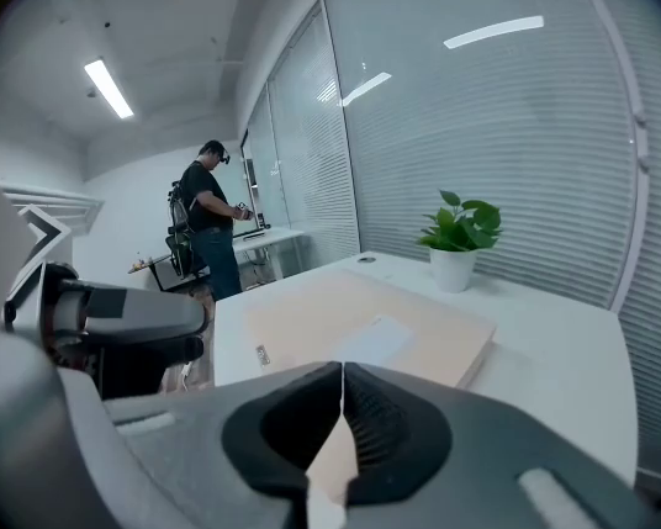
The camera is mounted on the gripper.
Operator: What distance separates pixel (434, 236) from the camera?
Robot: 13.7 in, roughly.
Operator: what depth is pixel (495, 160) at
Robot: Somewhere near 15.1 in.
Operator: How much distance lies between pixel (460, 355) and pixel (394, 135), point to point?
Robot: My estimate is 31.6 in.
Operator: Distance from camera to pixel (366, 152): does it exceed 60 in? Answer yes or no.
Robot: no
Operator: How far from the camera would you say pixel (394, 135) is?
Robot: Maybe 25.2 in.
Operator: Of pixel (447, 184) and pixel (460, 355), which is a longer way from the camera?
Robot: Pixel (447, 184) is deeper.
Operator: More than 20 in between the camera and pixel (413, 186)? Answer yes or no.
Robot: yes
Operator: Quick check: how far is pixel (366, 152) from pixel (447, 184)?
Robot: I get 16.7 in.
